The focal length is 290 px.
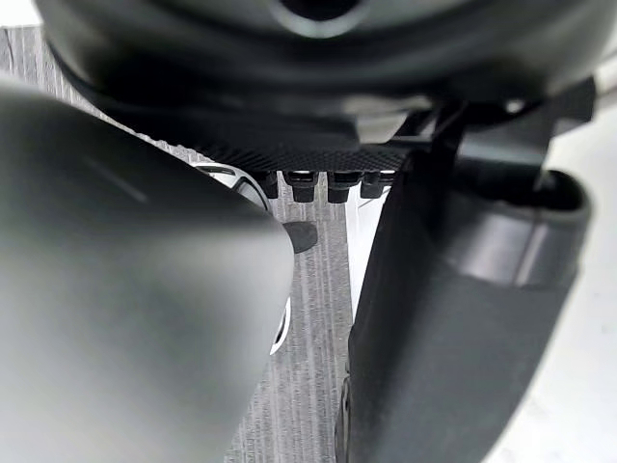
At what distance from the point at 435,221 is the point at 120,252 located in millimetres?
64

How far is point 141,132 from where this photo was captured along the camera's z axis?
6.9 centimetres

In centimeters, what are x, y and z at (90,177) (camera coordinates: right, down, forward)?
(-4.9, -1.5, 6.1)

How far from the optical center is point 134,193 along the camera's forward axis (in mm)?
67

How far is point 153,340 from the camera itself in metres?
0.07

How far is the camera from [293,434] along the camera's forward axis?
0.63 meters

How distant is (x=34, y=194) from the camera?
2.10 inches

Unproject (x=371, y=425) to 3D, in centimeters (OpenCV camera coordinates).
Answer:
(1.2, 4.1, 6.6)

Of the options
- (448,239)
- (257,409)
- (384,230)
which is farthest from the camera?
(257,409)

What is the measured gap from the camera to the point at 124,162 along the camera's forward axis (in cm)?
6.8

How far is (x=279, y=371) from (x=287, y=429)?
13.1 cm

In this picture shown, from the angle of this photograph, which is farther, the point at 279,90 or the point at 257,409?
the point at 257,409

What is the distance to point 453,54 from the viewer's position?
0.134ft

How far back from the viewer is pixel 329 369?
2.101ft

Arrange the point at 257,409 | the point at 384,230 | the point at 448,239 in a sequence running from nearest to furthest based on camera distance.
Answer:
the point at 448,239 → the point at 384,230 → the point at 257,409

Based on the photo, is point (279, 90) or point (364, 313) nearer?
point (279, 90)

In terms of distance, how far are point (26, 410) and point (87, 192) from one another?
0.04 meters

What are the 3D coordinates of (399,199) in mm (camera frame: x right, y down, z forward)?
(17, -10, 61)

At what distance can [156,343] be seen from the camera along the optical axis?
65 mm

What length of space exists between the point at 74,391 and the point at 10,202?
36 millimetres

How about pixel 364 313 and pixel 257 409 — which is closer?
pixel 364 313

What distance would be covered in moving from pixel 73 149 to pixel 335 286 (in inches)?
23.32
